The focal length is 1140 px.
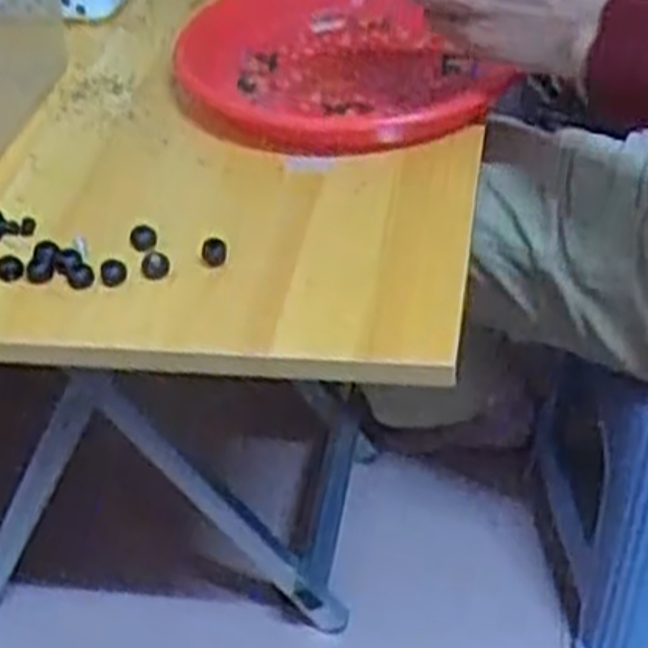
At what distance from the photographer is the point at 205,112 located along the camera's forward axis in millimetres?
771

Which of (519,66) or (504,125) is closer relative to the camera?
(519,66)

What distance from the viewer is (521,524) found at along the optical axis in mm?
1090

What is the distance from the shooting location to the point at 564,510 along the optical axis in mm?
995

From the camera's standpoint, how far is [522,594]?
1.058 meters

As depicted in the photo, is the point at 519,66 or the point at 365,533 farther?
the point at 365,533

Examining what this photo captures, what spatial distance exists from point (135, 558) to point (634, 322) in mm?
526

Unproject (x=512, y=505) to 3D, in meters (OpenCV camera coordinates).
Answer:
(0.181, 0.175, 1.089)

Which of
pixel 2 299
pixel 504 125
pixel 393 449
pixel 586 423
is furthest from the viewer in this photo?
pixel 393 449

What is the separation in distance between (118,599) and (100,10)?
542 millimetres

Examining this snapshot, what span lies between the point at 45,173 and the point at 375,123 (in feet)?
0.711

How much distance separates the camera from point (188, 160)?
752mm

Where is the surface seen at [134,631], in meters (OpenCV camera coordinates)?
(-0.185, 0.300, 1.103)

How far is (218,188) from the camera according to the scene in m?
0.722

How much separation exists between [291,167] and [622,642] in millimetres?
531

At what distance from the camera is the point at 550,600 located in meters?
1.052

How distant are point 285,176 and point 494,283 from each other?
7.92 inches

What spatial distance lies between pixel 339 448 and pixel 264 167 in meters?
0.498

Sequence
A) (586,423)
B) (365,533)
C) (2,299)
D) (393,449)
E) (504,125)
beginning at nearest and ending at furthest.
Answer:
1. (2,299)
2. (504,125)
3. (586,423)
4. (365,533)
5. (393,449)

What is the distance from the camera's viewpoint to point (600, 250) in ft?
2.542

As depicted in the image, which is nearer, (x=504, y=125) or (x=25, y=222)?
(x=25, y=222)

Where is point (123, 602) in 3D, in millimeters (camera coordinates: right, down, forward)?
(-193, 268, 1094)

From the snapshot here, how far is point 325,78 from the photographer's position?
793 mm
